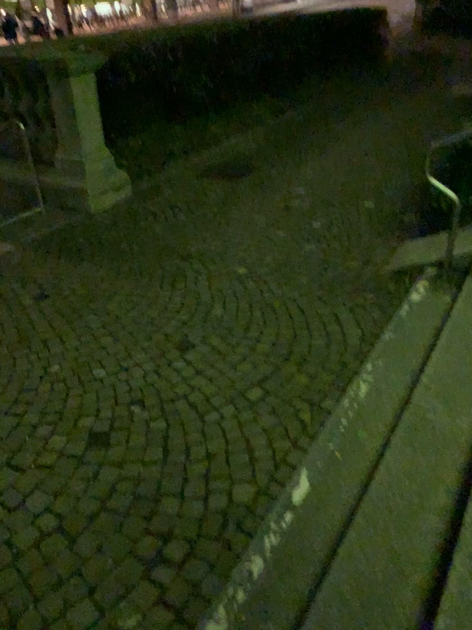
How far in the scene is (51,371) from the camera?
304 cm

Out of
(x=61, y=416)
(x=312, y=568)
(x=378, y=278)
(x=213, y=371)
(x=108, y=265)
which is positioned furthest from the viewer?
(x=108, y=265)

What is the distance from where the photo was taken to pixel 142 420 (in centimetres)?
264

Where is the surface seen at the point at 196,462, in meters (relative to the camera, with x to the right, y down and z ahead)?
(-0.17, 0.70, 2.37)

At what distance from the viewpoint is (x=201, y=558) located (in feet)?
6.40

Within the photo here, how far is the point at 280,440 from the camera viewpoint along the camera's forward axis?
245 cm

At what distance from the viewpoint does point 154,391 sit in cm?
285

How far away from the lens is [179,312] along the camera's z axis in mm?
3547

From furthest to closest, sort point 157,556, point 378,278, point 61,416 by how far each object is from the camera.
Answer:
1. point 378,278
2. point 61,416
3. point 157,556

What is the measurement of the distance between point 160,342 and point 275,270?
1.19 m

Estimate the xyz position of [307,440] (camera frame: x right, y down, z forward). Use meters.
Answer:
(0.34, 0.61, 2.41)

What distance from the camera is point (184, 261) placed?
4195 millimetres

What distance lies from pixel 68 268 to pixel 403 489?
127 inches

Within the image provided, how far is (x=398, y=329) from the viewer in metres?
3.12

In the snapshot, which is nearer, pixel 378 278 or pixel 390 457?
pixel 390 457

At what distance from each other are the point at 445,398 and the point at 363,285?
5.24 ft

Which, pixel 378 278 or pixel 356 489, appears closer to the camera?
pixel 356 489

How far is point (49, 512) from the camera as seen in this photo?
7.18 feet

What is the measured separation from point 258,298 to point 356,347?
870 millimetres

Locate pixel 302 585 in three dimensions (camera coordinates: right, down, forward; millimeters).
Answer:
(223, 915, 1715)

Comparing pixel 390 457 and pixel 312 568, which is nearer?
pixel 312 568

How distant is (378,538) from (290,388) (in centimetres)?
112

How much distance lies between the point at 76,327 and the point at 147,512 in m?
1.64
